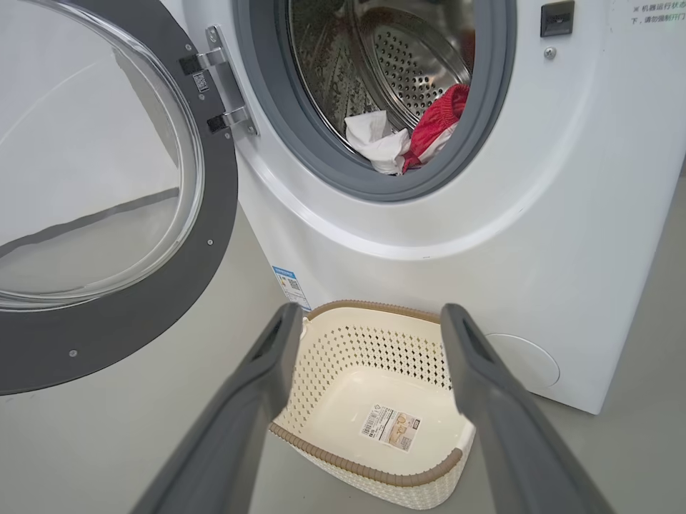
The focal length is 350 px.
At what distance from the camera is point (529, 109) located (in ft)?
0.983

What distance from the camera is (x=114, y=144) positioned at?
17.20 inches

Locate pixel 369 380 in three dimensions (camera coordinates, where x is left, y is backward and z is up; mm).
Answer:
(-45, -592, -215)

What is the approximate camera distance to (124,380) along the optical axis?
771 mm

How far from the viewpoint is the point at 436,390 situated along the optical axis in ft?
1.759

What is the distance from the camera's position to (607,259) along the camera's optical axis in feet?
1.007

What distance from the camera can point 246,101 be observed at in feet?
1.670

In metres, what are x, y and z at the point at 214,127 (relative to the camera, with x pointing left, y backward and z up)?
(0.174, -0.498, 0.175)

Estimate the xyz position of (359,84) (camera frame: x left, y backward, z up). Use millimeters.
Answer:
(-33, -735, 347)

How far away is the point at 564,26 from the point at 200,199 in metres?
0.433

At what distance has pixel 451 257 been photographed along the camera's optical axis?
417mm

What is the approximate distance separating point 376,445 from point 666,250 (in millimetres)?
681

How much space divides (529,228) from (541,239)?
0.016 meters

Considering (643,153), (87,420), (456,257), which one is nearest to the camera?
(643,153)

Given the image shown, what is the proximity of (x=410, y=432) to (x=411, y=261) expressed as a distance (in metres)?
0.256

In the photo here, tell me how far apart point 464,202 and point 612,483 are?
382 millimetres

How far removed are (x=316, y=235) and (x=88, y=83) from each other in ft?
1.069

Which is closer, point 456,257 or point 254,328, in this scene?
point 456,257

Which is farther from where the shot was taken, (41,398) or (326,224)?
(41,398)

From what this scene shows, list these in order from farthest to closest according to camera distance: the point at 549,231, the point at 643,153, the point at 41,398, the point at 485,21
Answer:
1. the point at 41,398
2. the point at 549,231
3. the point at 485,21
4. the point at 643,153

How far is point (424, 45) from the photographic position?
666 millimetres

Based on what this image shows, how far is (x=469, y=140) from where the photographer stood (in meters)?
0.344

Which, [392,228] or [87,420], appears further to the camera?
[87,420]
